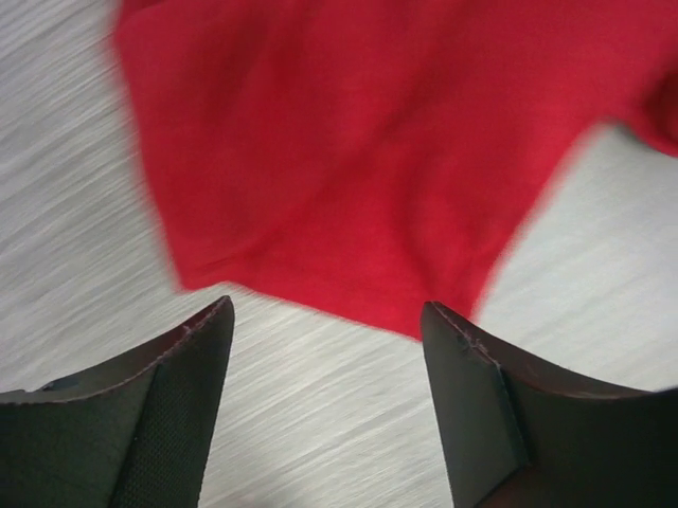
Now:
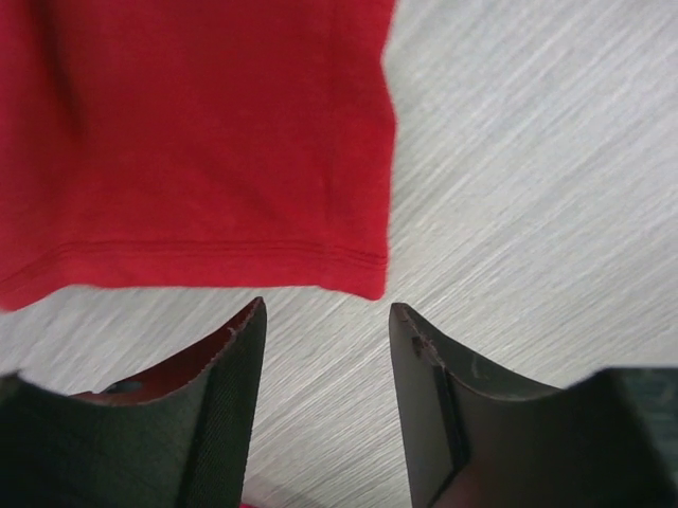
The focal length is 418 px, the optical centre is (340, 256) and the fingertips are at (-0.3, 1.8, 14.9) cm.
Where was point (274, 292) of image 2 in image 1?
[379, 333]
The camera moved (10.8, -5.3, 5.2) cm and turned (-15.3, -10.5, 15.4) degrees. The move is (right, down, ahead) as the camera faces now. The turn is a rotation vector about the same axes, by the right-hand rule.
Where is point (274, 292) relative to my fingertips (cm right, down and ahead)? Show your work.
Match in image 1: (379, 333)
Lens distortion: small
Corrected for the turn = (379, 333) rotated by (15.3, 10.5, -15.4) degrees = (462, 198)
Disparity in x = 462 - 274 = 188 px
Pixels from centre = 462 - 340 = 122 px
Depth = (focal length * move right - pixels from centre * move ahead) / disparity = (418 * 10.8 - 122 * 5.2) / 188 = (4514.4 - 634.4) / 188 = 3880 / 188 = 20.6 cm
Right of the camera = (x - centre x) * depth / focal length = (274 - 340) * 20.6 / 418 = -3.3 cm
Down from the camera = (y - centre y) * depth / focal length = (292 - 256) * 20.6 / 418 = 1.8 cm
Offset = (right, down, depth) - fingertips = (-3.3, 1.8, 20.6) - (-0.3, 1.8, 14.9) = (-3.0, 0.0, 5.7) cm
Between the fingers? no
